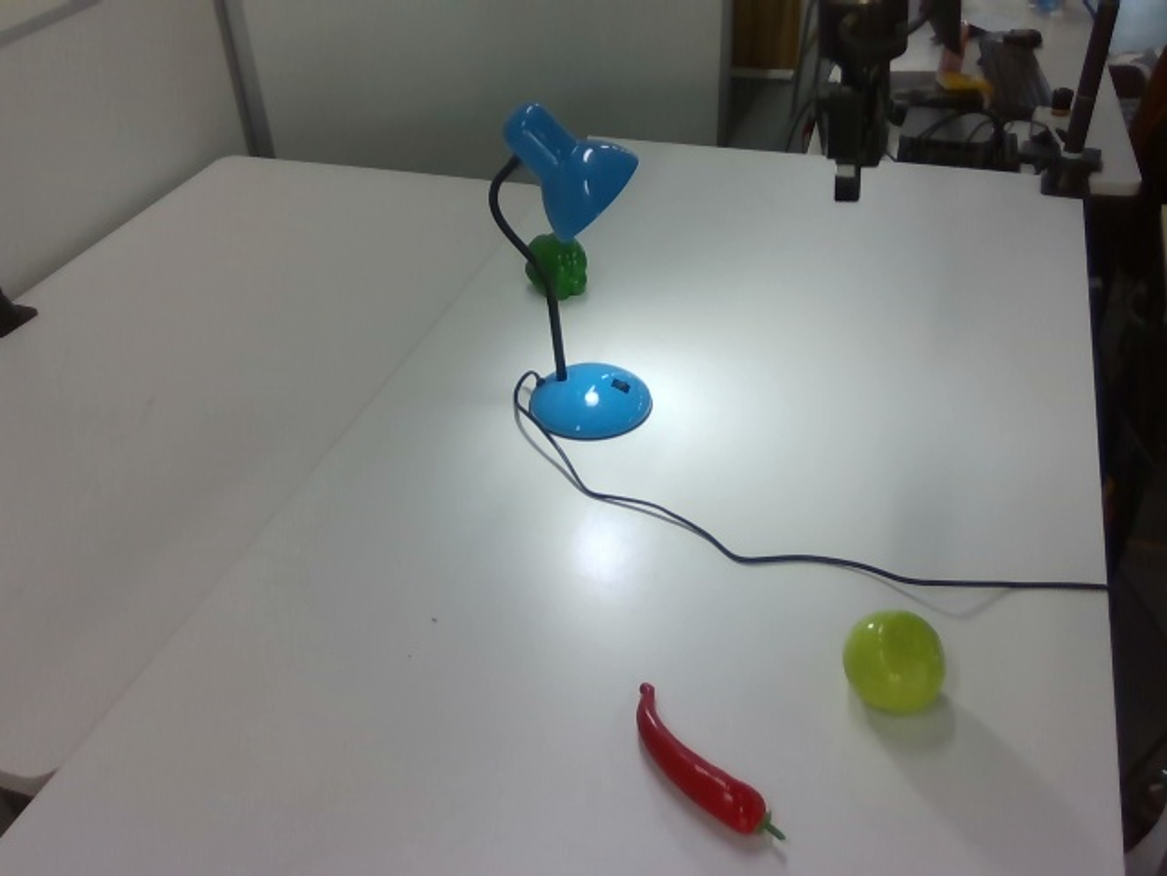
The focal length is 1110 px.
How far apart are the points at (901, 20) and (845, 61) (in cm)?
5.4
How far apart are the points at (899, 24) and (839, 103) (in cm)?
8.2
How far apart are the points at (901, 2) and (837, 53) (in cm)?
6.3
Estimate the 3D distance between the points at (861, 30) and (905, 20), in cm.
4.2
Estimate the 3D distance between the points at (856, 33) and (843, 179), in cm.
12.0
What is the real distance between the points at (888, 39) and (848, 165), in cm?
10.5
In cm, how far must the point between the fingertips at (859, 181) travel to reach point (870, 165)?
4.3
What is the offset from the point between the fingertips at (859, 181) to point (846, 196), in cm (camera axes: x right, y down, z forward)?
-2.3, 2.3, -4.6
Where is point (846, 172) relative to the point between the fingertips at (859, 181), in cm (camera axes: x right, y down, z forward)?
-2.5, 0.5, -5.5
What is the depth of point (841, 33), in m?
0.925
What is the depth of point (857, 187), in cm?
97.4
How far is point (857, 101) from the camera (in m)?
0.916
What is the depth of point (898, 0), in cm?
92.6
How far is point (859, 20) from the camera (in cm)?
91.5
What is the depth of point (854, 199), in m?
0.982
